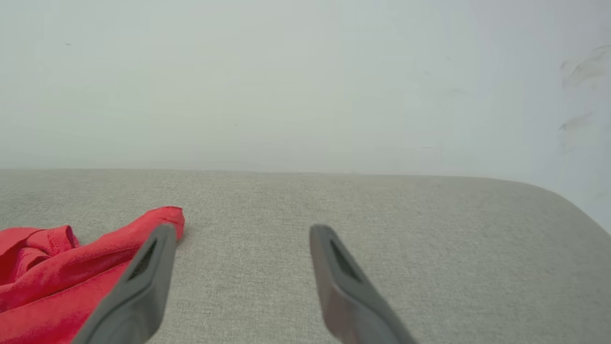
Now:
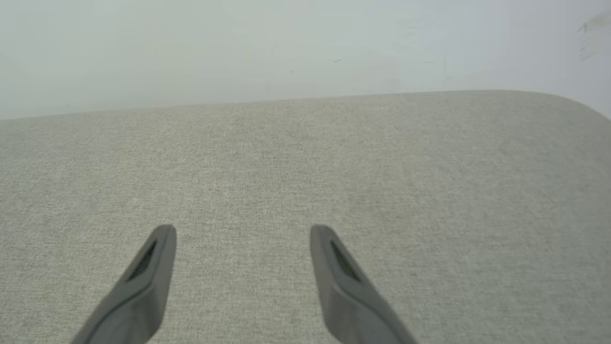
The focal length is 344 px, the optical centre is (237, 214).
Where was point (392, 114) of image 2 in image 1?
[392, 194]
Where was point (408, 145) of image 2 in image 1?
[404, 223]
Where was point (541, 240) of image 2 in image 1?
[510, 312]
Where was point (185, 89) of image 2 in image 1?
[213, 154]
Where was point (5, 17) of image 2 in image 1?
[67, 83]
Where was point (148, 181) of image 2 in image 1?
[187, 237]
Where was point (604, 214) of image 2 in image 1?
[565, 294]
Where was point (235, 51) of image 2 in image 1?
[260, 127]
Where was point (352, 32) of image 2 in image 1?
[361, 119]
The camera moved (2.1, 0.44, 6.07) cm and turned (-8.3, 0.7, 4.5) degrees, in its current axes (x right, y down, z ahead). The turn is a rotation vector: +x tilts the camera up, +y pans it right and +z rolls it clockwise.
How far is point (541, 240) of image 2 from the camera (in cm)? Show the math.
In image 1: (510, 312)
Lens distortion: too large to triangulate
Estimated depth ≈ 22.1 cm
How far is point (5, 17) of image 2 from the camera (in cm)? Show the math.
In image 1: (67, 83)
Lens distortion: too large to triangulate
Estimated depth ≈ 51.4 cm
